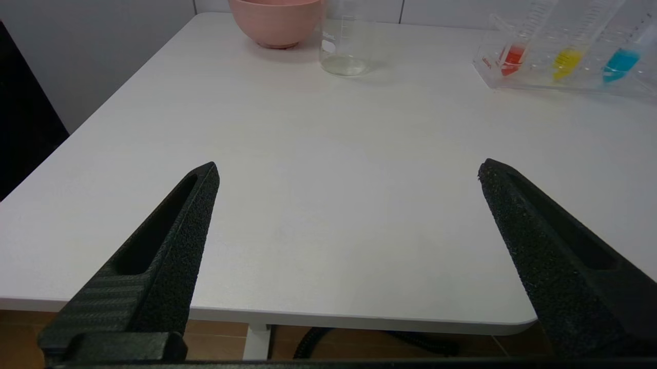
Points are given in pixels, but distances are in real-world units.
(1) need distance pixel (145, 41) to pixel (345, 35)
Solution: About 19.8 inches apart.
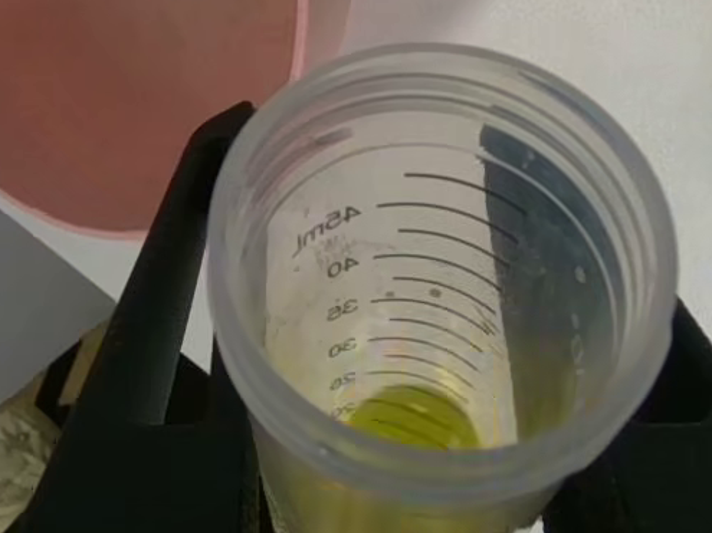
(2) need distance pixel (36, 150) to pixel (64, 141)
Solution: About 0.3 inches apart.
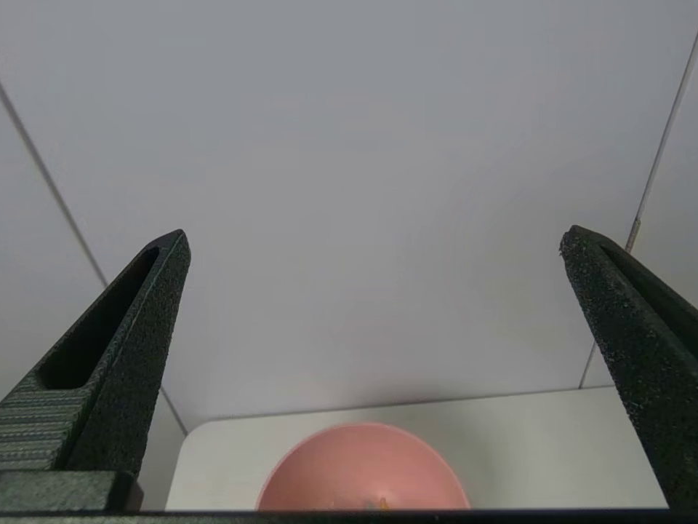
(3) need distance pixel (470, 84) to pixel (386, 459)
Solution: About 11.3 inches apart.
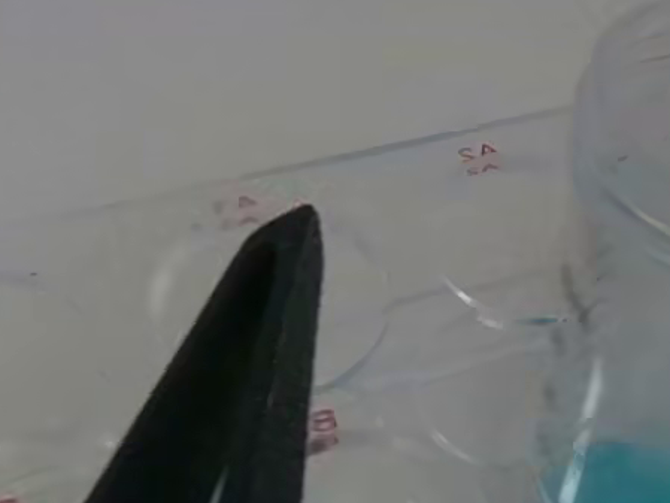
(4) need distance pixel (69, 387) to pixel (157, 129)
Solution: About 2.9 inches apart.
